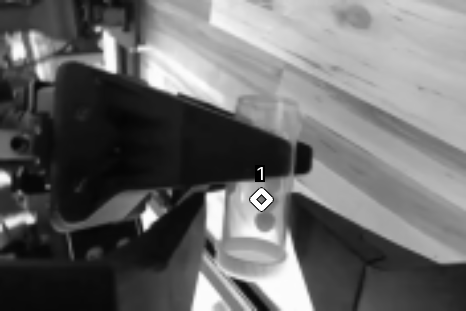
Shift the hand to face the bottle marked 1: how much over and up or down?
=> right by 0.3 centimeters; up by 0.5 centimeters
